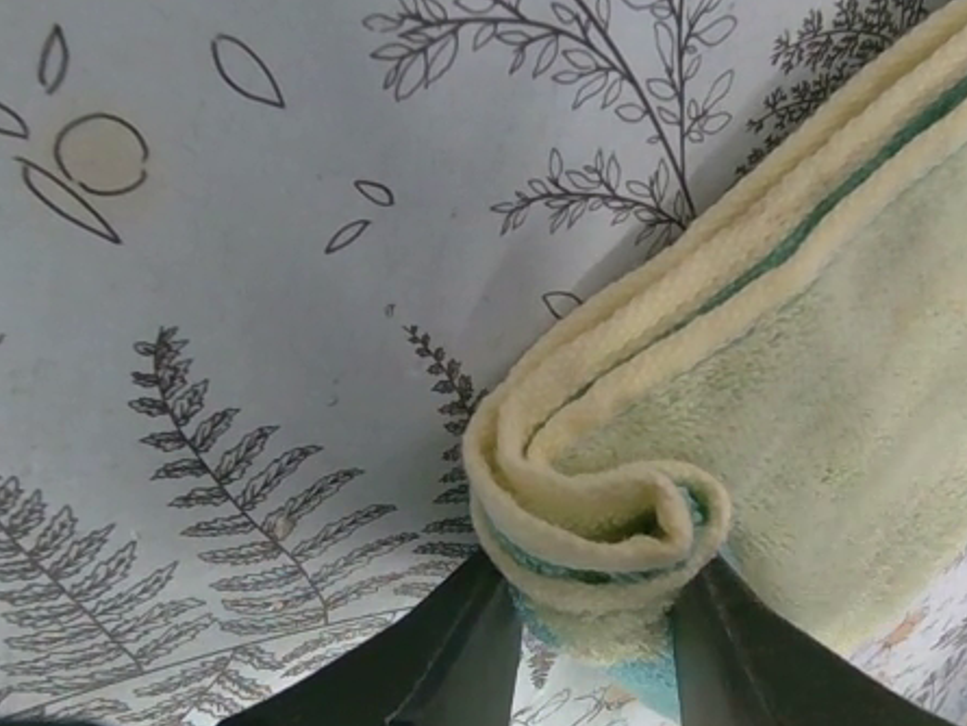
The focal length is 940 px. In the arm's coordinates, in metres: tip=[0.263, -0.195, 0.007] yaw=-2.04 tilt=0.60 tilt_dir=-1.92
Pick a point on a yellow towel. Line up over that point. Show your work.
Yellow towel: pixel (798, 398)
Going straight down, the gripper lands at: (592, 551)
Offset right in the picture ≈ 0.034 m
Offset up in the picture ≈ 0.021 m
Picture right, in the arm's axes = (cos(yaw), sin(yaw)) = (cos(-2.04), sin(-2.04)) = (-0.452, -0.892)
Picture up, in the arm's axes = (-sin(yaw), cos(yaw)) = (0.892, -0.452)
Move = offset right · picture right + offset up · picture up = 0.034 · (-0.452, -0.892) + 0.021 · (0.892, -0.452) = (0.003, -0.040) m
Goal = tip + move = (0.263, -0.195) + (0.003, -0.040) = (0.266, -0.235) m
Length of the move = √(0.003² + (-0.040)²) = 0.040 m
Lined up to begin with (within 0.02 m)? 0.040 ≥ 0.02, so no
